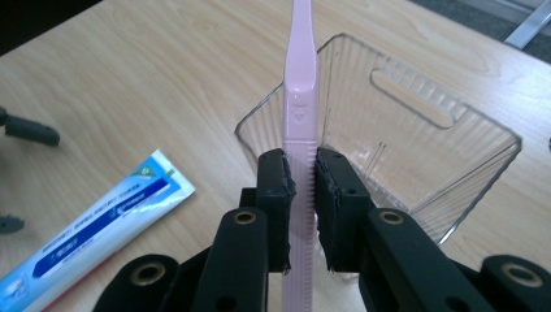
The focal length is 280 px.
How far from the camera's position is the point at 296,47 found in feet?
0.294

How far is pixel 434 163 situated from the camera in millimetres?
186

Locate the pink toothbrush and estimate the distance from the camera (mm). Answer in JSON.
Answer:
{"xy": [299, 117], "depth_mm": 92}

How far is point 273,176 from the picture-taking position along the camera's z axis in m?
0.083

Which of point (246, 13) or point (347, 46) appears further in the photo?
point (246, 13)

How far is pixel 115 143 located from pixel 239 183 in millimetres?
139

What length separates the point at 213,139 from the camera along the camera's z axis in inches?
10.92

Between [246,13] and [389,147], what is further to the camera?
[246,13]

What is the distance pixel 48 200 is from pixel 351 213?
0.297m

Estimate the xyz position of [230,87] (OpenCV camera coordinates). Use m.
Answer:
(-0.048, -0.074, 0.306)

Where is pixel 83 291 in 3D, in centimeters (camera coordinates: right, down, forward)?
(-15.1, 10.7, 22.1)

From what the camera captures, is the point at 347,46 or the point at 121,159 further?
the point at 121,159

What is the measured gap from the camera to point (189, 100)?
0.303m

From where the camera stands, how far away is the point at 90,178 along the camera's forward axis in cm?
26.8

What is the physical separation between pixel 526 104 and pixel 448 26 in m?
0.122

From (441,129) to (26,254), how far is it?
1.089 ft

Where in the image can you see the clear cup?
[416,137]

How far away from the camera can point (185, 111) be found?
0.973 feet

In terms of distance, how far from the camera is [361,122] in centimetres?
20.9
